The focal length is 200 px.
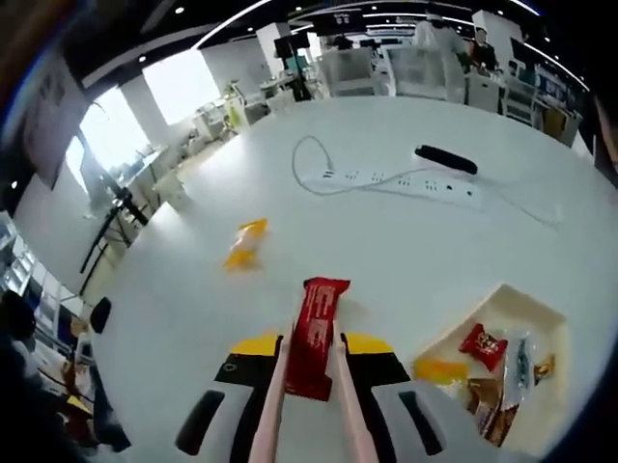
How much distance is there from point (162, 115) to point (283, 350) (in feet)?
15.901

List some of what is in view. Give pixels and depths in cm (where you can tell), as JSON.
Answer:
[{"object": "red snack bar", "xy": [314, 335], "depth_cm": 12.9}, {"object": "red packet", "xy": [482, 345]}, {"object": "white table", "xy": [406, 231], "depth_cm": 22.7}]

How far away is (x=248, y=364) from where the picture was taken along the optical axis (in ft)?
0.233

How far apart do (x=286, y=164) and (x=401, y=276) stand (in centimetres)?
32.0

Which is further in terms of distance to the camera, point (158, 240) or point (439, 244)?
point (158, 240)

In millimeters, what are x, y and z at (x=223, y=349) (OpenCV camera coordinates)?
(-99, 124, 190)

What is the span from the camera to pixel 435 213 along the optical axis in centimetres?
23.2

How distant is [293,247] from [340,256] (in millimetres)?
63

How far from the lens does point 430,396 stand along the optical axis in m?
0.046

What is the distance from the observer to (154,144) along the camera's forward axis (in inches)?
113.40

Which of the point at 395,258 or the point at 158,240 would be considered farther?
the point at 158,240

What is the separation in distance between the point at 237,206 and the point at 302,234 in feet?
0.526

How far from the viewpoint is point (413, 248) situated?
8.32 inches

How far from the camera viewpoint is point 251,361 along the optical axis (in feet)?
0.242

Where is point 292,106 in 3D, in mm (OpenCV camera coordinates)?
(-86, -579, 761)

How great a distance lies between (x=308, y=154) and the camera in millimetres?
410

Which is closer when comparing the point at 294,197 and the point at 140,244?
the point at 294,197

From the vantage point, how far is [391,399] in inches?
1.93
